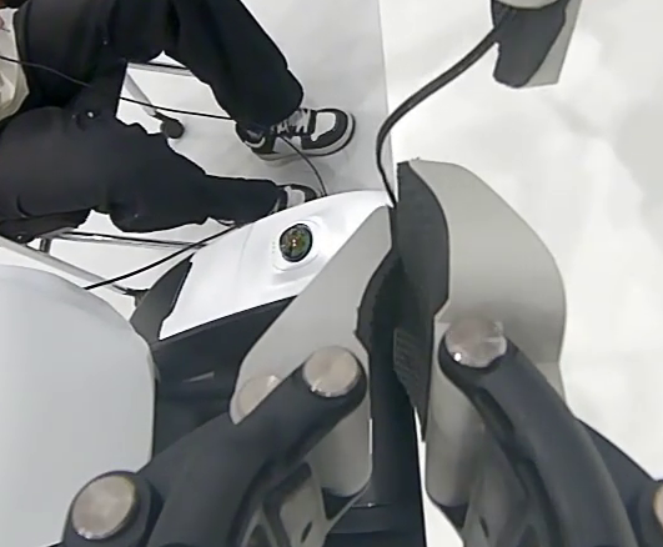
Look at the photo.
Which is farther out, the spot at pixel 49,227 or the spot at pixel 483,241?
spot at pixel 49,227
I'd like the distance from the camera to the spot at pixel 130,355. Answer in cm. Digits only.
49.2
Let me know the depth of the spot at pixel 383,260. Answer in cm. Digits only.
10.8
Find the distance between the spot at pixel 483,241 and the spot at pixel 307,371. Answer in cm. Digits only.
3.4
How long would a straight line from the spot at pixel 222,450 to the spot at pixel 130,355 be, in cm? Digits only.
43.8
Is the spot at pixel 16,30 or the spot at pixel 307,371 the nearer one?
spot at pixel 307,371
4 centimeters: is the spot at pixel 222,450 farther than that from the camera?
yep
